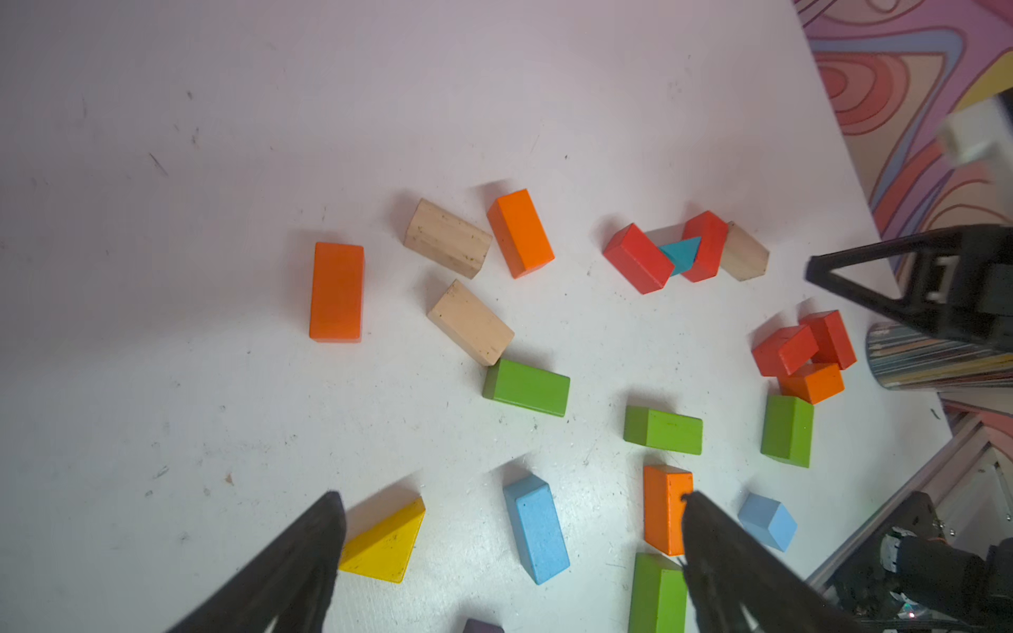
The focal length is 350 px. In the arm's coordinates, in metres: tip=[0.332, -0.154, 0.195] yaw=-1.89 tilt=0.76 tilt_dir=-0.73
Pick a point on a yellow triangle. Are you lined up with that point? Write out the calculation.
Yellow triangle: at (378, 552)
Going straight down, the gripper lands at: (422, 437)
Error right in the picture ≈ -0.027 m
Error up in the picture ≈ -0.059 m
Picture right, in the arm's axes = (cos(yaw), sin(yaw)) = (cos(-1.89), sin(-1.89)) = (-0.314, -0.949)
Picture up, in the arm's axes = (-sin(yaw), cos(yaw)) = (0.949, -0.314)
Move = error right × picture right + error up × picture up = -0.027 × (-0.314, -0.949) + (-0.059) × (0.949, -0.314) = (-0.048, 0.044) m
Target = tip + move = (0.332, -0.154) + (-0.048, 0.044) = (0.284, -0.110) m
Length of the move = √((-0.048)² + 0.044²) = 0.065 m
Lined up (within 0.02 m)? 0.065 ≥ 0.02, so no
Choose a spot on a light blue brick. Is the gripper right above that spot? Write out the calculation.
Light blue brick: at (529, 495)
Going straight down, the gripper lands at: (422, 437)
Error right in the picture ≈ 0.075 m
Error up in the picture ≈ -0.038 m
Picture right, in the arm's axes = (cos(yaw), sin(yaw)) = (cos(-1.89), sin(-1.89)) = (-0.314, -0.949)
Picture up, in the arm's axes = (-sin(yaw), cos(yaw)) = (0.949, -0.314)
Move = error right × picture right + error up × picture up = 0.075 × (-0.314, -0.949) + (-0.038) × (0.949, -0.314) = (-0.060, -0.059) m
Target = tip + move = (0.332, -0.154) + (-0.060, -0.059) = (0.272, -0.213) m
Length of the move = √((-0.060)² + (-0.059)²) = 0.084 m
Lined up (within 0.02 m)? 0.084 ≥ 0.02, so no
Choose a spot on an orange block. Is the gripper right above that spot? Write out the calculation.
Orange block: at (518, 231)
Going straight down, the gripper lands at: (422, 437)
Error right in the picture ≈ 0.066 m
Error up in the picture ≈ 0.149 m
Picture right, in the arm's axes = (cos(yaw), sin(yaw)) = (cos(-1.89), sin(-1.89)) = (-0.314, -0.949)
Picture up, in the arm's axes = (-sin(yaw), cos(yaw)) = (0.949, -0.314)
Move = error right × picture right + error up × picture up = 0.066 × (-0.314, -0.949) + 0.149 × (0.949, -0.314) = (0.121, -0.109) m
Target = tip + move = (0.332, -0.154) + (0.121, -0.109) = (0.453, -0.263) m
Length of the move = √(0.121² + (-0.109)²) = 0.163 m
Lined up (within 0.02 m)? 0.163 ≥ 0.02, so no
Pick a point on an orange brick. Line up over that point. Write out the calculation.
Orange brick: at (666, 482)
Going straight down, the gripper lands at: (422, 437)
Error right in the picture ≈ 0.198 m
Error up in the picture ≈ -0.040 m
Picture right, in the arm's axes = (cos(yaw), sin(yaw)) = (cos(-1.89), sin(-1.89)) = (-0.314, -0.949)
Picture up, in the arm's axes = (-sin(yaw), cos(yaw)) = (0.949, -0.314)
Move = error right × picture right + error up × picture up = 0.198 × (-0.314, -0.949) + (-0.040) × (0.949, -0.314) = (-0.100, -0.175) m
Target = tip + move = (0.332, -0.154) + (-0.100, -0.175) = (0.232, -0.329) m
Length of the move = √((-0.100)² + (-0.175)²) = 0.202 m
Lined up to begin with (within 0.02 m)? 0.202 ≥ 0.02, so no
